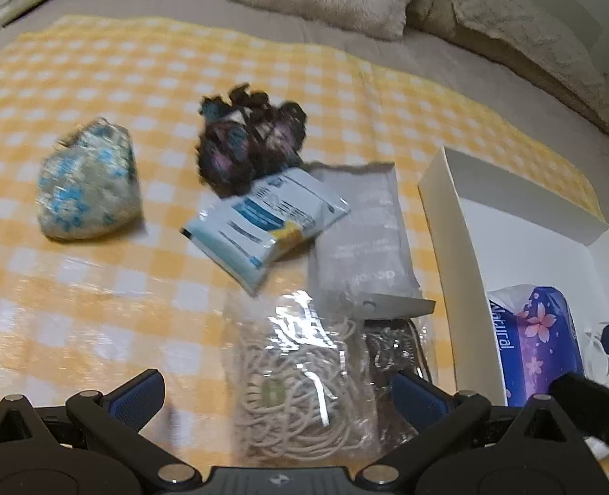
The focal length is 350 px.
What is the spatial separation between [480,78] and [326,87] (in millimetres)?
450

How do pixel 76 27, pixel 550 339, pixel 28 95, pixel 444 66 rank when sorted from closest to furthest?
pixel 550 339 < pixel 28 95 < pixel 76 27 < pixel 444 66

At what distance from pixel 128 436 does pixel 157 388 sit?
2.49 inches

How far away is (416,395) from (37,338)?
0.20 metres

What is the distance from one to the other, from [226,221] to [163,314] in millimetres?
77

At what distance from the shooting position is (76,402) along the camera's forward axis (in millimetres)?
80

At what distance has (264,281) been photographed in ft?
0.72

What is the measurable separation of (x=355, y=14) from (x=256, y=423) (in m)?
0.63

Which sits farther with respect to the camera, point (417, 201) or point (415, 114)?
point (415, 114)

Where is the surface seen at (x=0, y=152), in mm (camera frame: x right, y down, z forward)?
(-255, -94, 203)

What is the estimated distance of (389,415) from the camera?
17.4 cm

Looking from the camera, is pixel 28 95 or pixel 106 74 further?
pixel 106 74

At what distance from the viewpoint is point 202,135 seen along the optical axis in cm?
25.2

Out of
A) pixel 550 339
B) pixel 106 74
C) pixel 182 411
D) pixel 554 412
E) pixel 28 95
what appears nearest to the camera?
pixel 554 412

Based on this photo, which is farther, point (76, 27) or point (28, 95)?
point (76, 27)

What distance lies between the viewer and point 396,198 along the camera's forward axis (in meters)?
0.25

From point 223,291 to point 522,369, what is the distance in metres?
0.20

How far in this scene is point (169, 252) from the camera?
0.21 m

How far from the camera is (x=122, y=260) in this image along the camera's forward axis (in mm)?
194

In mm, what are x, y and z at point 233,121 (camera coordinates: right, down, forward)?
(-50, -94, 239)

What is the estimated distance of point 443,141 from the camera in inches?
15.12

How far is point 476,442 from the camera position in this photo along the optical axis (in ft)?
0.25

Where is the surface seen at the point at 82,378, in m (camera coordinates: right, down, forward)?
(-0.117, 0.066, 0.145)
